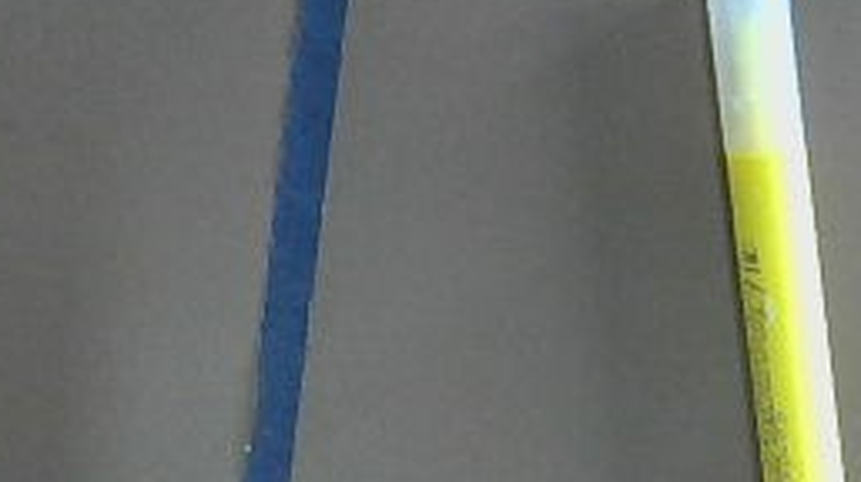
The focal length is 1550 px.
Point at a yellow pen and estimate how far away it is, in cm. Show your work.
Position in the image: (752, 5)
Edge pixels: (743, 304), (823, 294)
Size in pixels = √((823 − 743)² + (304 − 294)²) = 81 px
Physical size ≈ 1.6 cm
Depth = focal length × physical size / size in pixels = 1550 × 1.6 / 81 = 30.6 cm
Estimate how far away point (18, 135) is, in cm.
32.0
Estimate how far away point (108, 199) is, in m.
0.32
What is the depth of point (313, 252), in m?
0.32
